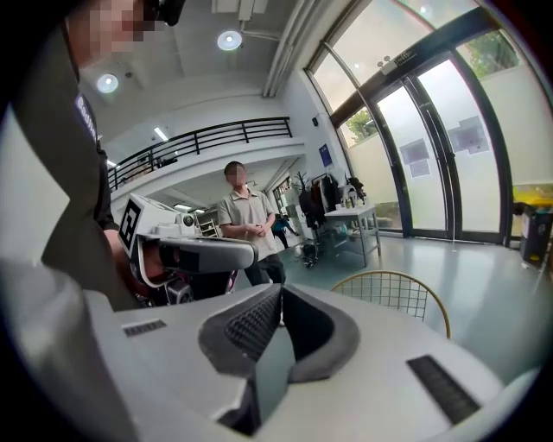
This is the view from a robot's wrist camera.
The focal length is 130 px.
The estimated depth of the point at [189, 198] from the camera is 165.7 inches.
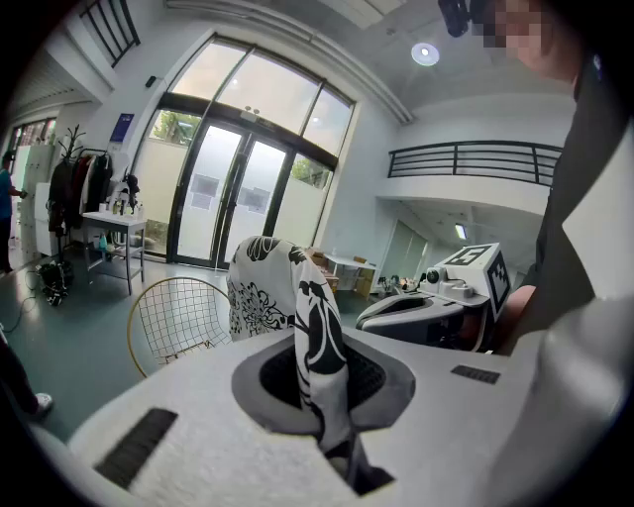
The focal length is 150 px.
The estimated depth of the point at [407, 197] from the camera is 105.1 inches.
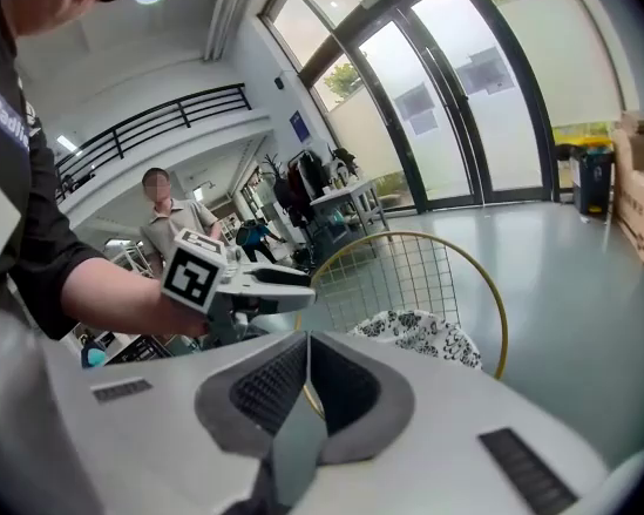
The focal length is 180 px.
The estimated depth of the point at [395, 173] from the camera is 87.8 inches.
